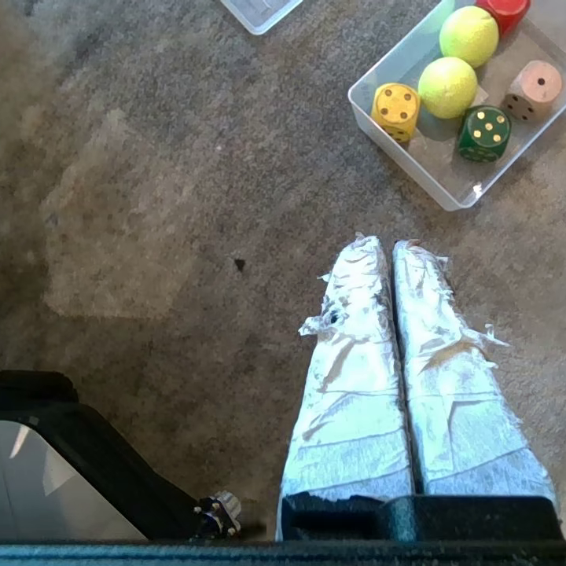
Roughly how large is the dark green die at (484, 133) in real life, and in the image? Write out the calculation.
Physical size: about 6.1 cm
Endpoints: (478, 161), (492, 106)
Size in pixels = sqrt((492 - 478)^2 + (161 - 106)^2) = 57 px
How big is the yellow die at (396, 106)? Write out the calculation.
Physical size: about 5.7 cm
Endpoints: (390, 135), (401, 84)
Size in pixels = sqrt((401 - 390)^2 + (135 - 84)^2) = 52 px
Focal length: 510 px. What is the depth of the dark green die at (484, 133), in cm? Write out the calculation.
Depth = focal length * physical size / size in pixels = 510 * 6.1 / 57 = 54.6 cm
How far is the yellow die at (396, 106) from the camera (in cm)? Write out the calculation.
Depth = focal length * physical size / size in pixels = 510 * 5.7 / 52 = 55.9 cm
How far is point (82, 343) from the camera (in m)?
0.591
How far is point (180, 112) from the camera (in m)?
0.611
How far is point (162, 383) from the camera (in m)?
0.588
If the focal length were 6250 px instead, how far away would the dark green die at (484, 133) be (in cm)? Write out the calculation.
Depth = focal length * physical size / size in pixels = 6250 * 6.1 / 57 = 668.9 cm
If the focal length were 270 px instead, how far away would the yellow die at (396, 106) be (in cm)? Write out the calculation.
Depth = focal length * physical size / size in pixels = 270 * 5.7 / 52 = 29.6 cm
